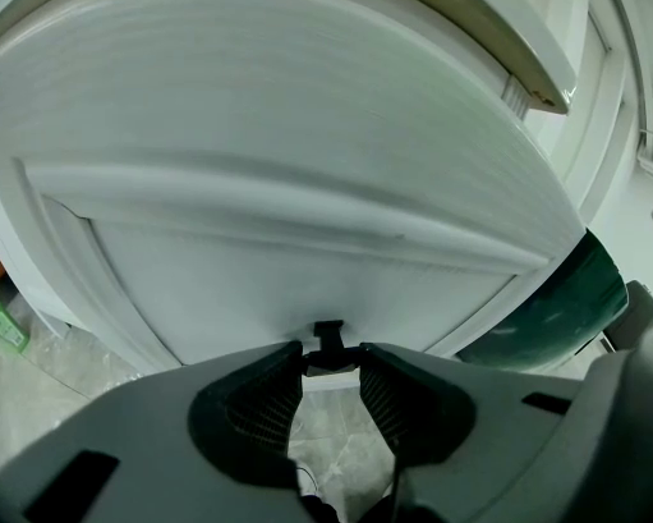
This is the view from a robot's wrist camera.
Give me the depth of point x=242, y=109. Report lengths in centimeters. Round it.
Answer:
4 cm
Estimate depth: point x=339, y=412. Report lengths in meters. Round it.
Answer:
0.50 m
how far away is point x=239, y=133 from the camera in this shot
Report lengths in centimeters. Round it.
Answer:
4 cm
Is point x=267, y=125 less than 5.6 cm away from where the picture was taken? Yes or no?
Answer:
yes
